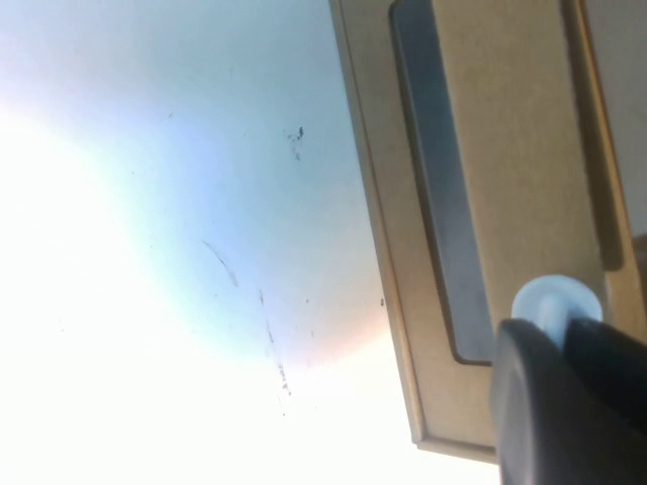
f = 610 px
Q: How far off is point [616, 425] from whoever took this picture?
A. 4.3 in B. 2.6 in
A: B
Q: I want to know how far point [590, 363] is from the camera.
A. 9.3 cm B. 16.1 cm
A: A
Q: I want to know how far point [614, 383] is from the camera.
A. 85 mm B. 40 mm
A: A
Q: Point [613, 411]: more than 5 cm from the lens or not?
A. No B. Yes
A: B
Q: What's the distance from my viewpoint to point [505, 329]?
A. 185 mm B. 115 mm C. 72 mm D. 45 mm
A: B
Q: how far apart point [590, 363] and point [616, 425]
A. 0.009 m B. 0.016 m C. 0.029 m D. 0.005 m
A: C
